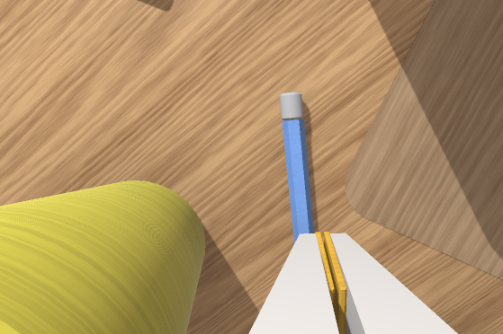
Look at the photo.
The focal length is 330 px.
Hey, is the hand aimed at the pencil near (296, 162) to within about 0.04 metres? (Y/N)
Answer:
Y
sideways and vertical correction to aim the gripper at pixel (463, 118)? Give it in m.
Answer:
0.063 metres to the right; 0.039 metres up
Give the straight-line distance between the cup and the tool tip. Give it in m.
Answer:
about 0.062 metres
